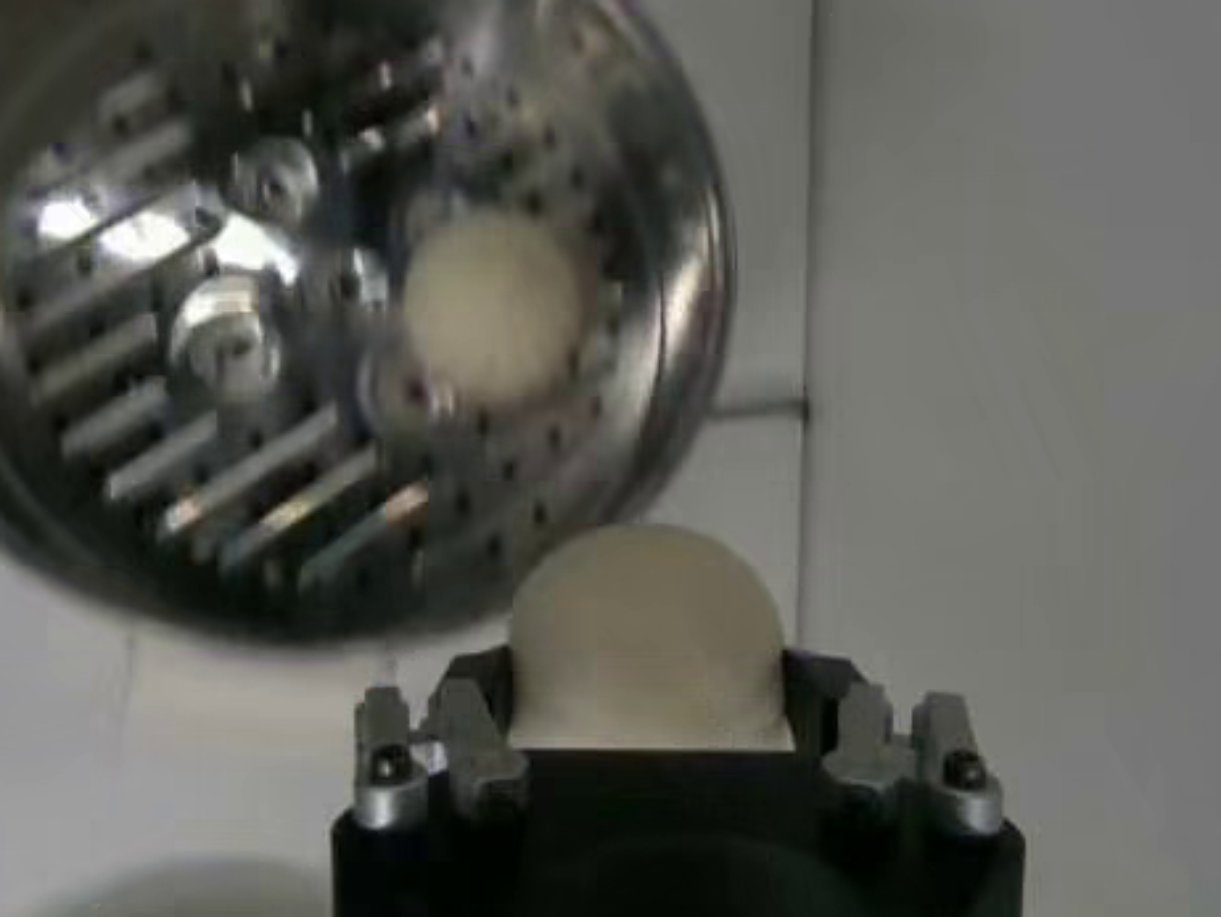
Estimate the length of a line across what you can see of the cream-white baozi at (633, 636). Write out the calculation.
Actual size ≈ 7.1 cm
Edges: (511, 636), (783, 636)
Size in the image = 783 − 511 = 272 px
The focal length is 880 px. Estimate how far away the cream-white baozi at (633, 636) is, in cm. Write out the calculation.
Distance from the camera = focal length × actual size / size in the image = 880 × 7.1 / 272 = 23.0 cm
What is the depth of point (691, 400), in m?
0.33
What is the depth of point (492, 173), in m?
0.38
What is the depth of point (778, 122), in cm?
62.5
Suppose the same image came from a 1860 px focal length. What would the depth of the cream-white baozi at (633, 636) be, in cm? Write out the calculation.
Distance from the camera = focal length × actual size / size in the image = 1860 × 7.1 / 272 = 48.6 cm
